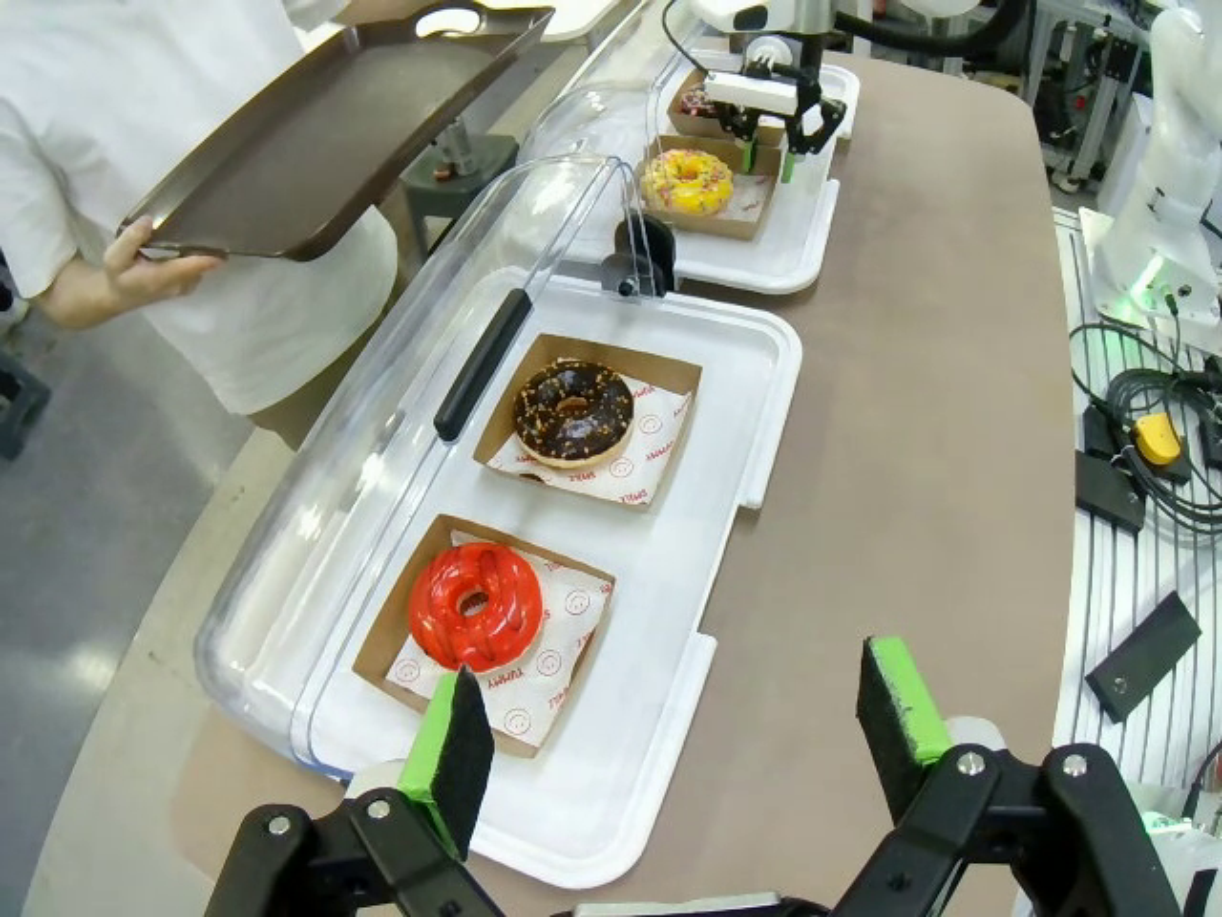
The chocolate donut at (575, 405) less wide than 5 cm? no
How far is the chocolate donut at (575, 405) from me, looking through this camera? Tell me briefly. It's roughly 52.6 cm from the lens.
